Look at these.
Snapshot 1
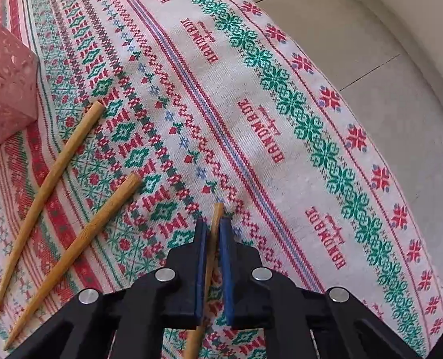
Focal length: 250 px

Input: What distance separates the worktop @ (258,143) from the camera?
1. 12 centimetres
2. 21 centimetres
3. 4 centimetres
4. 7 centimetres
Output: 1
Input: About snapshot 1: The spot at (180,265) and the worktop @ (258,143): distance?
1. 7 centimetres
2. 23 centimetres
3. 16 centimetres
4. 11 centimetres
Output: 1
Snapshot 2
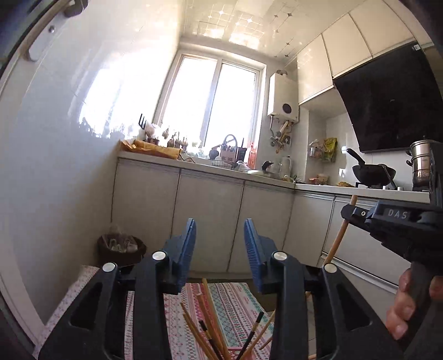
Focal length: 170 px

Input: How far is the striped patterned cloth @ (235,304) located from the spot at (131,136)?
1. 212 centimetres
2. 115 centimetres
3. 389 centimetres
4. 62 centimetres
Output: 2
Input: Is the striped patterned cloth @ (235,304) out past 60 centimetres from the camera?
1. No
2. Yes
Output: 1
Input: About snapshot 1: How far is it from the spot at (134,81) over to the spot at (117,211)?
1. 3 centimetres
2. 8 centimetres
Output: 2
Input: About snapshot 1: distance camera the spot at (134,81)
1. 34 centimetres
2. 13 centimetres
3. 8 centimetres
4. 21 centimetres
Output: 2
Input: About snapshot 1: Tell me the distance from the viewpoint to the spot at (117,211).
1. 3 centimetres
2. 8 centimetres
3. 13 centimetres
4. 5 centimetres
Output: 3
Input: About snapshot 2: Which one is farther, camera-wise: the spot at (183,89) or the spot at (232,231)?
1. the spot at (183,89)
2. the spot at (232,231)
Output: 1
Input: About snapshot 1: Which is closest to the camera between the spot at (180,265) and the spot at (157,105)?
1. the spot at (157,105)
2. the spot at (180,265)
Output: 2
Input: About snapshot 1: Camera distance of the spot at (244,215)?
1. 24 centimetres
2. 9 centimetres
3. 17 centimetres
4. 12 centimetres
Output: 4
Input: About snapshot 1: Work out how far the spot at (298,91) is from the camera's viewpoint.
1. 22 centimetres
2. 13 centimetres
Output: 2
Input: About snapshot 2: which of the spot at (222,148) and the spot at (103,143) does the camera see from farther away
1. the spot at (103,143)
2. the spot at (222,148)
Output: 2
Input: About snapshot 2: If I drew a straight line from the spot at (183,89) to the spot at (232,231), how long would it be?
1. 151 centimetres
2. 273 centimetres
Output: 1
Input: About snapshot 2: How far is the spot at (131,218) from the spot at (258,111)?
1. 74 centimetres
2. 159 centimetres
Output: 2
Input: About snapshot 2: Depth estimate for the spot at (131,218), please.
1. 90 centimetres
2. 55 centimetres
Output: 1
